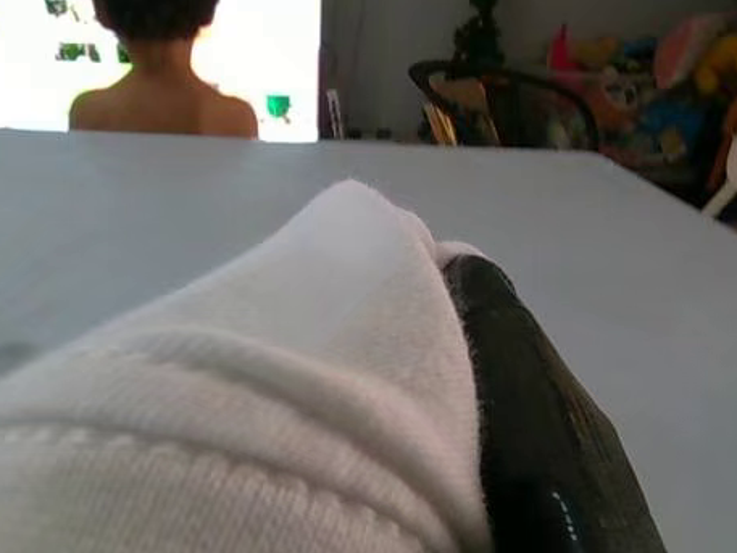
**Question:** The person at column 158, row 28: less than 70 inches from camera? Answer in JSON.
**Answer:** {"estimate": true}

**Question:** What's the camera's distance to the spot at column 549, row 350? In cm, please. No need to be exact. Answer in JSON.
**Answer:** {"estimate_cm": 7}

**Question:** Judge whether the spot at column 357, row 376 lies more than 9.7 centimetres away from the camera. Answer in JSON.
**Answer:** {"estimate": false}

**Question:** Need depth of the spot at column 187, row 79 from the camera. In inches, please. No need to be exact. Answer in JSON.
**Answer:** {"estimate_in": 38}

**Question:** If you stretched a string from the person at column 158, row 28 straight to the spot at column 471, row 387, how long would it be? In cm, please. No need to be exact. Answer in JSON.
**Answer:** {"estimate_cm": 96}

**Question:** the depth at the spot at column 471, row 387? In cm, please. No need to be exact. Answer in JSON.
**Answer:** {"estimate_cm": 6}

